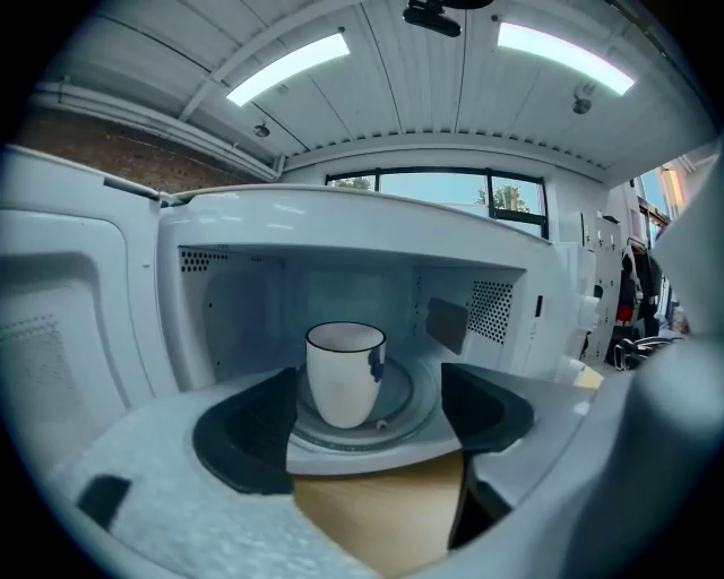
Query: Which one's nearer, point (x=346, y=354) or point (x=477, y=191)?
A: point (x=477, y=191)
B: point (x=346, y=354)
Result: B: point (x=346, y=354)
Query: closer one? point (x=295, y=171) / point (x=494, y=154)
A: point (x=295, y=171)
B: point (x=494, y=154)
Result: B: point (x=494, y=154)
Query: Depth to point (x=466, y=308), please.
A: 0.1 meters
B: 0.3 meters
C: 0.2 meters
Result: C: 0.2 meters
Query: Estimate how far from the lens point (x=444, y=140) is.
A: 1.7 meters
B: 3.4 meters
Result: A: 1.7 meters
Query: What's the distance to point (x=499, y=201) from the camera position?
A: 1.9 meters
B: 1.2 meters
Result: A: 1.9 meters
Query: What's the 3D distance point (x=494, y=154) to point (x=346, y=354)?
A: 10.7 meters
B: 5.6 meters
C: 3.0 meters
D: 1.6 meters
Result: C: 3.0 meters
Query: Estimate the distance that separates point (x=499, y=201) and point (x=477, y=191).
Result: 0.3 meters
